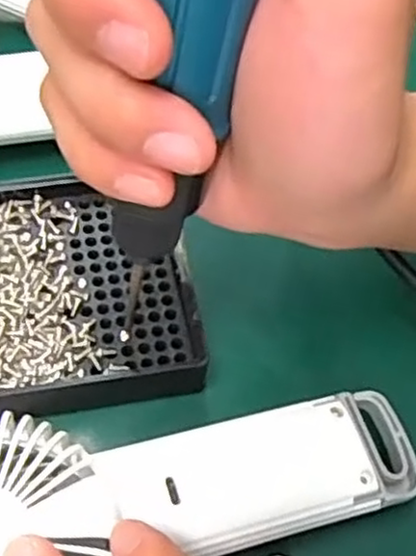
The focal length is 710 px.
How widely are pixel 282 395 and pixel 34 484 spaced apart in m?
0.104

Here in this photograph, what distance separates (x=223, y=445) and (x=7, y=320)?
3.42 inches

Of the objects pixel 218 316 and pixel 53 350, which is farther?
pixel 218 316

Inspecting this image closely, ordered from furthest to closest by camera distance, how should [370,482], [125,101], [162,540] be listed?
[370,482] > [162,540] > [125,101]

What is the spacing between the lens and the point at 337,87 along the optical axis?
0.154 meters

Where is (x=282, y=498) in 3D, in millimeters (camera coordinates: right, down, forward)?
(23, 68, 218)

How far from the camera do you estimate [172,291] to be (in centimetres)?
26.6

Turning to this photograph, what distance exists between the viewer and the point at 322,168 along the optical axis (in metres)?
0.170

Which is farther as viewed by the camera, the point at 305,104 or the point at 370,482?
the point at 370,482

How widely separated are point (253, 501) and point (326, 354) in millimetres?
78

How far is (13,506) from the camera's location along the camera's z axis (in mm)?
191

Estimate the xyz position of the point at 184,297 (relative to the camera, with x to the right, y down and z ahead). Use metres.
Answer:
(-0.009, 0.007, 0.265)

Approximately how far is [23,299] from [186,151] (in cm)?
11.2

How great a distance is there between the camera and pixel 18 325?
24.3 centimetres

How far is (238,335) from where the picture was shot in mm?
273

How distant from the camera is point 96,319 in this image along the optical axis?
0.840ft

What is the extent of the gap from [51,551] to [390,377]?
149 millimetres

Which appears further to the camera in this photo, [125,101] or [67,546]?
[67,546]

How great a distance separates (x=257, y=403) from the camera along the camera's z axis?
10.33 inches

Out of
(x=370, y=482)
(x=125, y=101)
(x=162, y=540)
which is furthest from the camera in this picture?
(x=370, y=482)

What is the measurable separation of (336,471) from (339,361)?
5.7 centimetres

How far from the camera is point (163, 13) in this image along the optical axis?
14.8cm

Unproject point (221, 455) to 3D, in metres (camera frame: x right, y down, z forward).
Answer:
(0.004, 0.055, 0.219)
